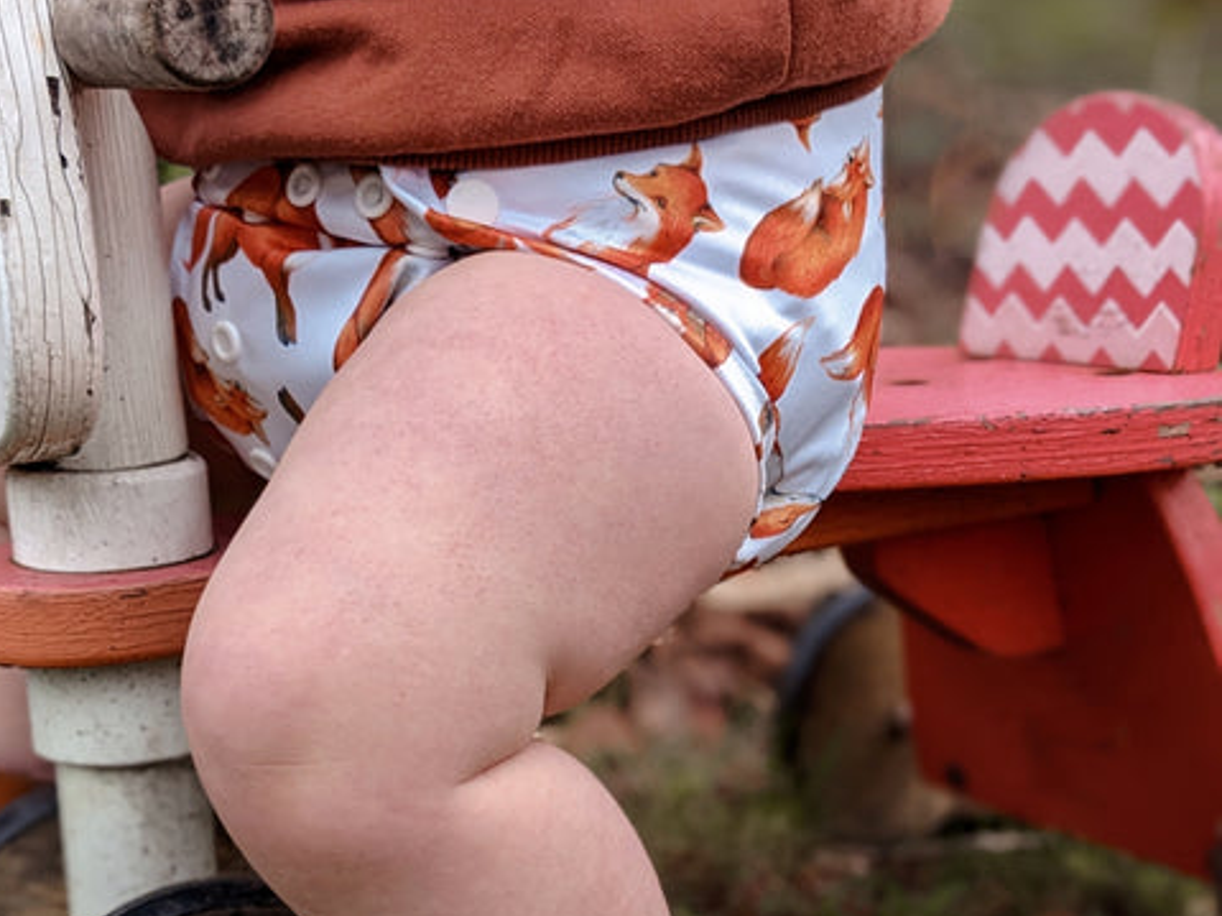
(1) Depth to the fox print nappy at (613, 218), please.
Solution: 30.7 inches, roughly.
